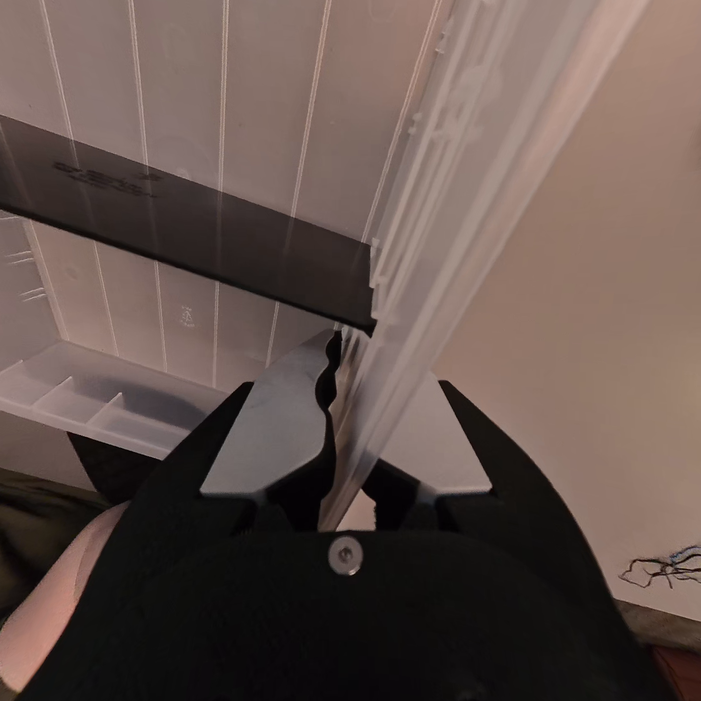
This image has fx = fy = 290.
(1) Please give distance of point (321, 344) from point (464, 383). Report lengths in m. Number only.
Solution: 0.104
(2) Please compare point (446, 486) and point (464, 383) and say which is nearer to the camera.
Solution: point (446, 486)
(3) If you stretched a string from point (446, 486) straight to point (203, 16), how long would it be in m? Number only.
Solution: 0.171
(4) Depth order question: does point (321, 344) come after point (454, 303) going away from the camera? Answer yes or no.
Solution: yes
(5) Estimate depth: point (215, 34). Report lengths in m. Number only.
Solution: 0.107
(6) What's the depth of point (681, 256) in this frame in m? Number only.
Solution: 0.124
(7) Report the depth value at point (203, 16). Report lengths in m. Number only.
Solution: 0.105
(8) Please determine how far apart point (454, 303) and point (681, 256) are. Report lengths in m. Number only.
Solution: 0.148
